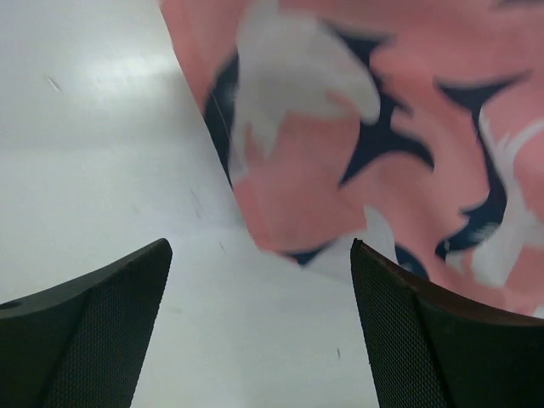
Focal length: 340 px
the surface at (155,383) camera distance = 29.0 cm.
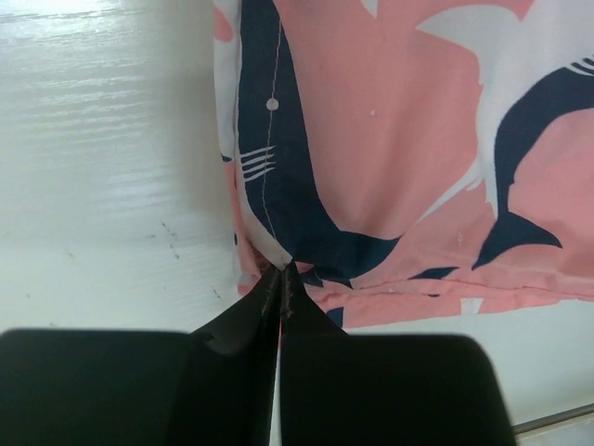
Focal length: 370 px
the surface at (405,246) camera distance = 17.1 cm.
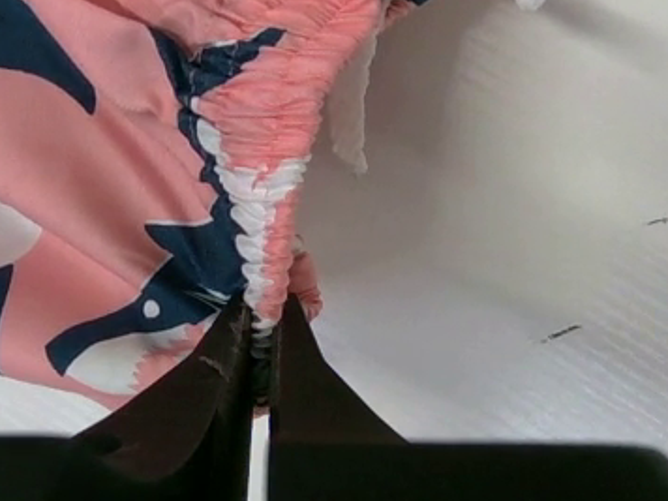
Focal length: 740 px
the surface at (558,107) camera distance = 17.7 cm.
